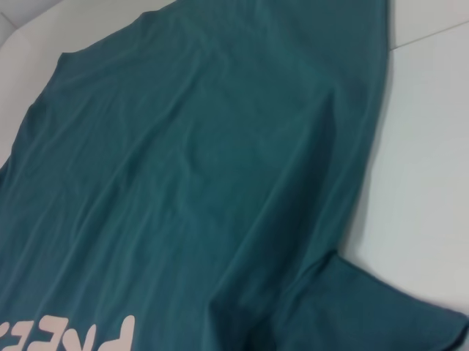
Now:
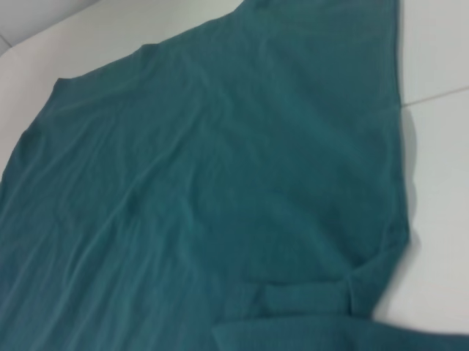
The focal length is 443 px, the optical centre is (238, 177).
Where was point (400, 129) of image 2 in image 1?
[391, 68]
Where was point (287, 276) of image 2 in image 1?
[279, 216]
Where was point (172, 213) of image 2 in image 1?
[171, 169]
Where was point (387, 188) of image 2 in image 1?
[376, 126]
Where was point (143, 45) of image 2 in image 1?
[143, 13]
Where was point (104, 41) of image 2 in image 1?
[105, 14]
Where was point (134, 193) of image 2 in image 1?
[135, 153]
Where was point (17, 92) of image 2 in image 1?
[25, 70]
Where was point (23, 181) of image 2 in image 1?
[31, 152]
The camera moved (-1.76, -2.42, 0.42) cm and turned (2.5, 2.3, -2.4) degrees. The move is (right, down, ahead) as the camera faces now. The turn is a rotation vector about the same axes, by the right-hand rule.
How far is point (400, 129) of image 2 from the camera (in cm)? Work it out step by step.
Match in image 1: (391, 68)
Lens distortion: small
Without the rotation = (391, 68) rotated by (-2.5, -2.3, 2.4) degrees = (374, 96)
Parallax in y = 96 − 129 = -33 px
Pixels from centre = 96 − 177 = -81 px
Depth = (focal length × move down − pixels from centre × move ahead) / parallax = (443 × (-2.42) − (-81) × 0.42) / (-33) = (-1072.06 − (-34.02)) / (-33) = -1038.04 / (-33) = 31.5 cm
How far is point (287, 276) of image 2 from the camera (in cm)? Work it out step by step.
Match in image 1: (279, 216)
Lens distortion: small
Without the rotation = (279, 216) rotated by (-2.5, -2.3, 2.4) degrees = (259, 237)
Parallax in y = 237 − 276 = -39 px
Pixels from centre = 237 − 177 = 60 px
Depth = (focal length × move down − pixels from centre × move ahead) / parallax = (443 × (-2.42) − 60 × 0.42) / (-39) = (-1072.06 − 25.2) / (-39) = -1097.26 / (-39) = 28.1 cm
